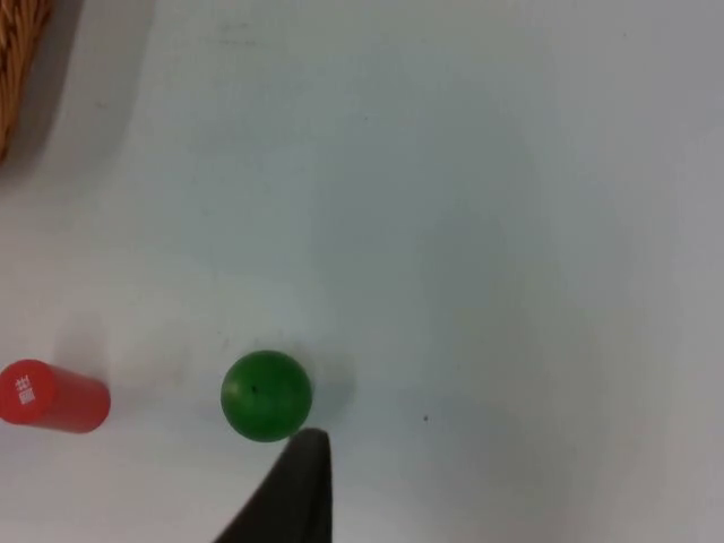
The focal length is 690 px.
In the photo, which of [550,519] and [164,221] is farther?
[164,221]

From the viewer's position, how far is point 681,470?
0.34 meters

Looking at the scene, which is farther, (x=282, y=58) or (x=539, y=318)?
(x=282, y=58)

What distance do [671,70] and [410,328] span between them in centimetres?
21.8

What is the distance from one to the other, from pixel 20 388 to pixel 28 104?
19.9cm

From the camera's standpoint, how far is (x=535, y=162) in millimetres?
391

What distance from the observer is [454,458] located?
343 mm

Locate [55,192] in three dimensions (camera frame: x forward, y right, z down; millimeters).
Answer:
(399, -175, -57)

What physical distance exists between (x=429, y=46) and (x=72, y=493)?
318 mm

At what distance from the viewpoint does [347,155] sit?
15.68 inches

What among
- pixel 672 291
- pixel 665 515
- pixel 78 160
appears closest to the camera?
pixel 665 515

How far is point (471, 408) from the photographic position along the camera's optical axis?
13.79 inches

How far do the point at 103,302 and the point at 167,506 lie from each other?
0.12 meters

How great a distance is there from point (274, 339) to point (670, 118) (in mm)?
256

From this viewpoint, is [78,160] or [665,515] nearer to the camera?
[665,515]

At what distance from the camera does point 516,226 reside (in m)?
0.38

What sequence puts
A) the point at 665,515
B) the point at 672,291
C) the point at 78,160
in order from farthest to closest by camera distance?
the point at 78,160 → the point at 672,291 → the point at 665,515

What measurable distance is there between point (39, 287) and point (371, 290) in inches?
7.19

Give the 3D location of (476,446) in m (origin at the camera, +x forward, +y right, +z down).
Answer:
(0.344, 0.058, 0.077)

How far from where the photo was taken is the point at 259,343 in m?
0.37

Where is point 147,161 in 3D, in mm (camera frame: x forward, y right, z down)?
(403, -124, -76)

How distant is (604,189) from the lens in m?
0.38

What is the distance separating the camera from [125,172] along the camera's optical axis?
15.80 inches
